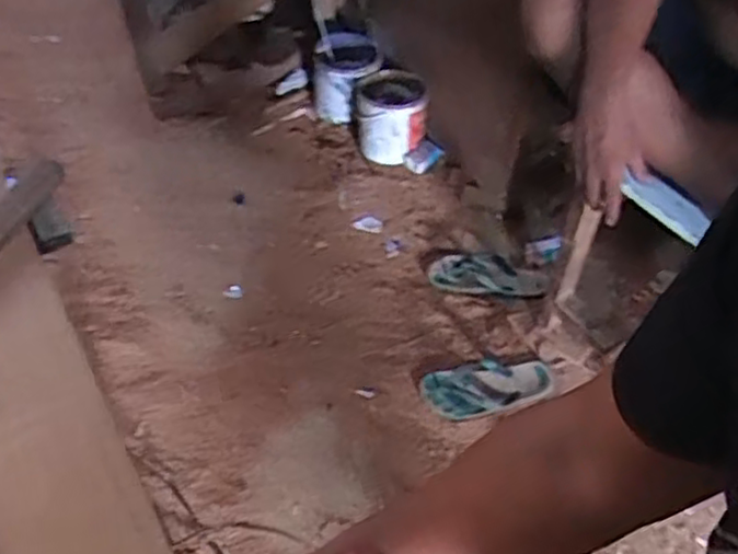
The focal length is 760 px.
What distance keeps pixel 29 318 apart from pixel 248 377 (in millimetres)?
889

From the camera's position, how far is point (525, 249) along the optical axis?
5.516 ft

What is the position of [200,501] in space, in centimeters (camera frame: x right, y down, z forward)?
(-31.5, 42.1, 142.4)

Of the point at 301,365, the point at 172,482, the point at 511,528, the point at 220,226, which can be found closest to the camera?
the point at 511,528

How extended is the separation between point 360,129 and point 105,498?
134.6 cm

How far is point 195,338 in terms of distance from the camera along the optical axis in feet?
5.453

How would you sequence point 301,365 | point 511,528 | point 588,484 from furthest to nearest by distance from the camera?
point 301,365 > point 511,528 > point 588,484

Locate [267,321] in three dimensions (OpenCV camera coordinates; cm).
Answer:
(-22.6, 9.9, 169.3)

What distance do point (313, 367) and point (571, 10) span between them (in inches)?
35.83

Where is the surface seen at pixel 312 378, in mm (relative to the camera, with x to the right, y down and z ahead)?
(-119, 214, 1605)

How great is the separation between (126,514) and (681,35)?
85.7 cm

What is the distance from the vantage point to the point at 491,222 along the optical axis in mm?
1771

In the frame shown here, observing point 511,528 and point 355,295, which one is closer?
point 511,528

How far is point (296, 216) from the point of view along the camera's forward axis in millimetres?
1840

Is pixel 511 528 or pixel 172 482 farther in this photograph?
pixel 172 482

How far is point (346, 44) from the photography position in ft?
6.033

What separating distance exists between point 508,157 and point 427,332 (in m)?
0.455

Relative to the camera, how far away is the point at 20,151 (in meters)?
1.956

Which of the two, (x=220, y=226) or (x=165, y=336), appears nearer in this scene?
(x=165, y=336)

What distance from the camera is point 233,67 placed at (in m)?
1.913

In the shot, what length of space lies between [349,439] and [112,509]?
91.9 cm

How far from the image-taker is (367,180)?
1.849m

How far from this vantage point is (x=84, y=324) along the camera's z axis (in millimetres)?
1651
